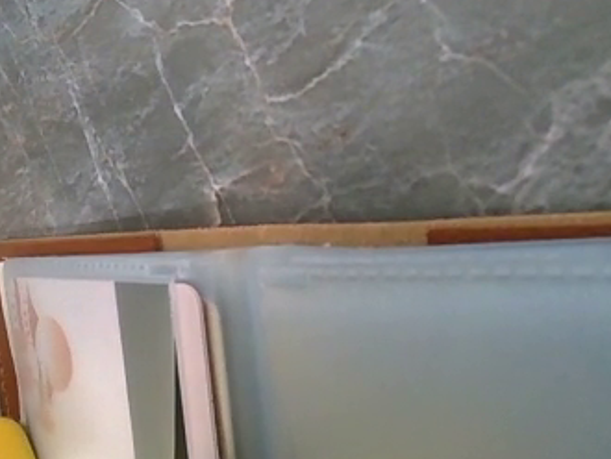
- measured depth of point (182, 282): 93 millimeters
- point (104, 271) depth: 105 millimeters
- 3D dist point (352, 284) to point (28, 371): 72 millimeters
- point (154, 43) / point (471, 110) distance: 47 millimeters
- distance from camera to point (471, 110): 73 millimeters
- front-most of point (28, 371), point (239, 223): point (239, 223)
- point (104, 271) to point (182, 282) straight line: 18 millimeters
